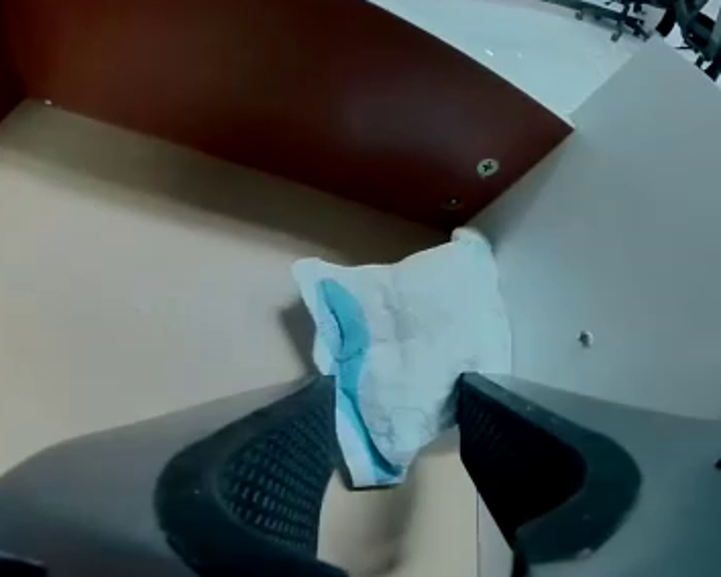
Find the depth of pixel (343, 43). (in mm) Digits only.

91

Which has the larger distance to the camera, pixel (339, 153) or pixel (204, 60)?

pixel (339, 153)

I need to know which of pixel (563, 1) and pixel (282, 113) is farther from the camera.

pixel (563, 1)

